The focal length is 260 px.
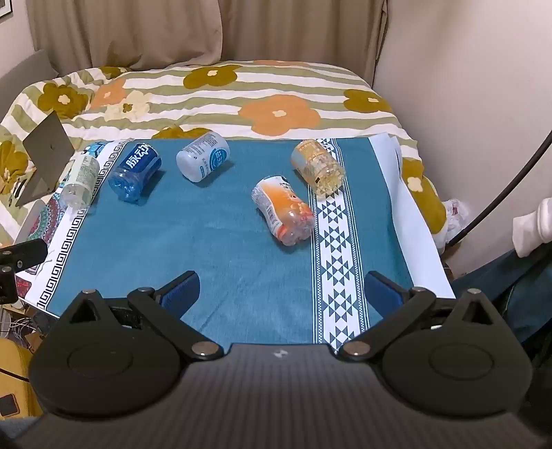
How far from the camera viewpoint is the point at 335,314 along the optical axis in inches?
11.79

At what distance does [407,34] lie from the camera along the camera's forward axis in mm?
799

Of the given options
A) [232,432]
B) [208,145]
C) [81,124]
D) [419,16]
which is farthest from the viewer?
[81,124]

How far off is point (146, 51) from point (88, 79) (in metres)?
0.411

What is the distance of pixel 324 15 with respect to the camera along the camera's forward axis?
3.484 feet

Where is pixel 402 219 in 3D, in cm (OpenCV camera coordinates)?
(17.7, 0.6, 34.1)

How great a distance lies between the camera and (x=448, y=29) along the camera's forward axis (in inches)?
21.85

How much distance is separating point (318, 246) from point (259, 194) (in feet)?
0.362

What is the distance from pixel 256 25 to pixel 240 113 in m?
0.737

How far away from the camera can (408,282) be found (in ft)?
1.018

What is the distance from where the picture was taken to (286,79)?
1.044 metres

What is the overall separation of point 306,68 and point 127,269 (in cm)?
121.5

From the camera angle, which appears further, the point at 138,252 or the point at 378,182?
the point at 378,182

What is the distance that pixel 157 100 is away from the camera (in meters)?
0.973

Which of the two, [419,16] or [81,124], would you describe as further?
[81,124]

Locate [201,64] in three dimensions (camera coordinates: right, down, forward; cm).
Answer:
(-42.6, -82.1, 118.5)

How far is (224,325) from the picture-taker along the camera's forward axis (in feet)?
0.941

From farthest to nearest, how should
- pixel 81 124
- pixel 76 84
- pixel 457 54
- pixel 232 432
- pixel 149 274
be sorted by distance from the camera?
pixel 76 84 → pixel 81 124 → pixel 457 54 → pixel 149 274 → pixel 232 432

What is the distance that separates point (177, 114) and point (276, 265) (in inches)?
32.69

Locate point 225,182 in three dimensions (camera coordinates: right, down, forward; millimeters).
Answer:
(-90, -55, 423)

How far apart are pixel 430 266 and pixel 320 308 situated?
0.152 m

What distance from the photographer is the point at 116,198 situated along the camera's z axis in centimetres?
39.2

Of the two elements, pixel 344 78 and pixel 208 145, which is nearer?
pixel 208 145
